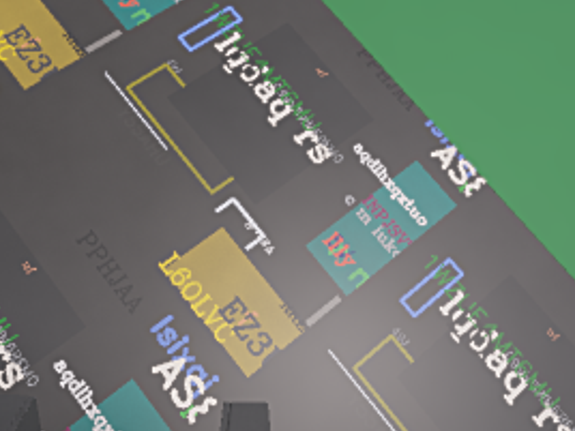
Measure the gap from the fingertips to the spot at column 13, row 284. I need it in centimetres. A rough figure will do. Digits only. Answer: 17
